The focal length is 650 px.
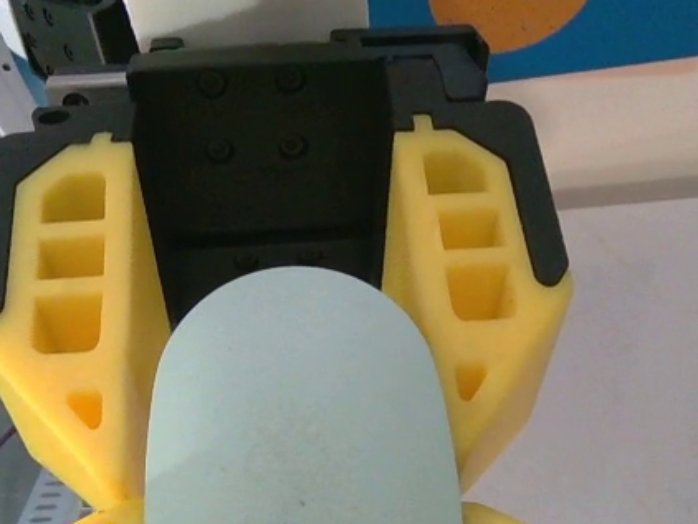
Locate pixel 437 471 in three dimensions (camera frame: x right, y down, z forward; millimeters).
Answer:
(11, 26, 80)

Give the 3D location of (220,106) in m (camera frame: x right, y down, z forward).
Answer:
(-0.027, -0.032, 0.137)

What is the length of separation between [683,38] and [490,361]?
2.295 ft

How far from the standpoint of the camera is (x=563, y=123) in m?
0.732

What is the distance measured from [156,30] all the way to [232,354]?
3.55 inches

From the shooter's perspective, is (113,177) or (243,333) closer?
(243,333)

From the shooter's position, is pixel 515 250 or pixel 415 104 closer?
pixel 515 250

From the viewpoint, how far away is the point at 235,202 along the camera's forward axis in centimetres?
14.8

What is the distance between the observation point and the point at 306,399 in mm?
83

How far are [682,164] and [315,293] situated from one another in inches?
30.52

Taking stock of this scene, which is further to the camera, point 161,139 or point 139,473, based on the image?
point 161,139

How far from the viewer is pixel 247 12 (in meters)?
0.143

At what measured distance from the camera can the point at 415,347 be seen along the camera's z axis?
0.294 ft

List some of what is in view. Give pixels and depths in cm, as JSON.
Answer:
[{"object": "case", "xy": [301, 491], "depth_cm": 7.6}]

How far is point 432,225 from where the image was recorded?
11.2cm

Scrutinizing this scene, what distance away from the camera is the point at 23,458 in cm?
52.2

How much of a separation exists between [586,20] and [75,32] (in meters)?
0.567

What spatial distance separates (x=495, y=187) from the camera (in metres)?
0.117
